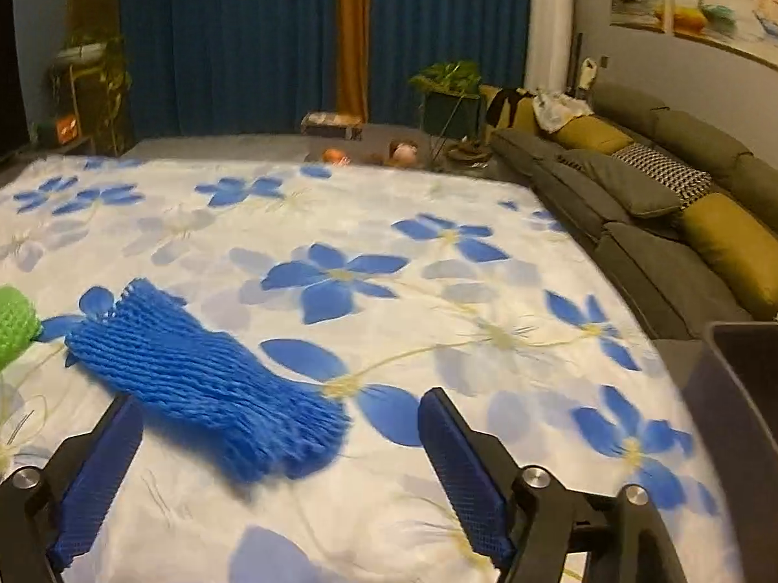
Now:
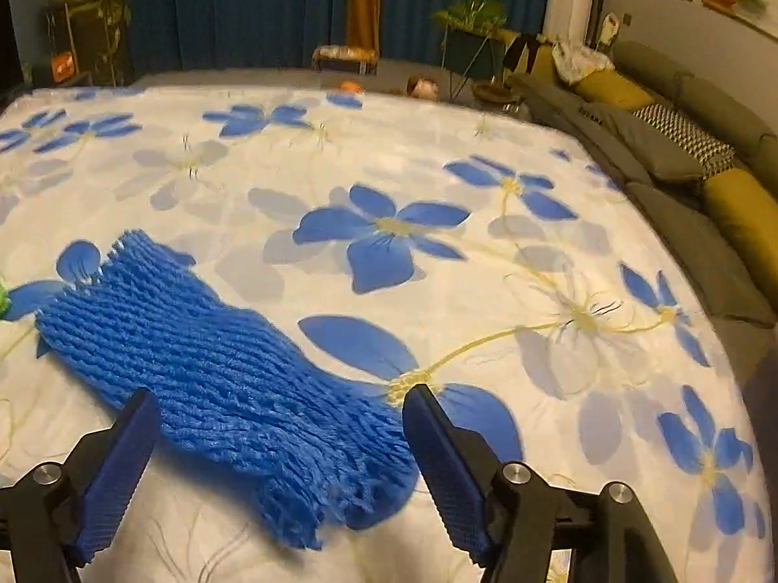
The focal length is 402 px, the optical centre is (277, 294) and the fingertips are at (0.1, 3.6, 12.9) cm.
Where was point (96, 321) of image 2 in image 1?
[112, 340]
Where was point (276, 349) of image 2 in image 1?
[239, 356]
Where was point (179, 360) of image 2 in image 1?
[172, 363]
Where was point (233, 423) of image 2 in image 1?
[207, 400]
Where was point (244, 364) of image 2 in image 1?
[217, 364]
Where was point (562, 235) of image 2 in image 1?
[491, 273]
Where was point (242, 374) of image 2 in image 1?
[214, 370]
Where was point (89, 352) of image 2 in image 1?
[108, 360]
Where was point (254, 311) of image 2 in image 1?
[226, 333]
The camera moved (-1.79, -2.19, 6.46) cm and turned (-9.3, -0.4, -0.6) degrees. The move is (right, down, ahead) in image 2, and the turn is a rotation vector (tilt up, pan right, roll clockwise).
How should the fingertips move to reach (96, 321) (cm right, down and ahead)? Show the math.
Same point in image 1: (112, 340)
Lens distortion: small
Corrected for the turn = (112, 340) rotated by (9.3, 0.4, 0.6) degrees = (116, 273)
Disparity in y = 273 - 321 = -48 px
Pixels from centre = 273 - 294 = -21 px
Depth = (focal length × move down - pixels from centre × move ahead) / disparity = (402 × (-2.19) - (-21) × 6.46) / (-48) = (-880.38 - (-135.66)) / (-48) = -744.72 / (-48) = 15.5 cm
Right of the camera ≈ -7.6 cm
Down from the camera ≈ 1.2 cm
Offset = (right, down, depth) - fingertips = (-7.6, 1.2, 15.5) - (0.1, 3.6, 12.9) = (-7.7, -2.4, 2.6) cm
Between the fingers? no
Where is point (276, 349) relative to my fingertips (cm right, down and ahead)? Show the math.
Same point in image 1: (239, 356)
Lens distortion: small
Corrected for the turn = (239, 356) rotated by (9.3, 0.4, 0.6) degrees = (242, 290)
Disparity in y = 290 - 349 = -59 px
Pixels from centre = 290 - 294 = -4 px
Depth = (focal length × move down - pixels from centre × move ahead) / disparity = (402 × (-2.19) - (-4) × 6.46) / (-59) = (-880.38 - (-25.84)) / (-59) = -854.54 / (-59) = 14.5 cm
Right of the camera = (x - centre x) × depth / focal length = (276 - 277) × 14.5 / 402 = 0.0 cm
Down from the camera = (y - centre y) × depth / focal length = (349 - 294) × 14.5 / 402 = 2.0 cm
Offset = (right, down, depth) - fingertips = (0.0, 2.0, 14.5) - (0.1, 3.6, 12.9) = (-0.1, -1.6, 1.6) cm
Between the fingers? no
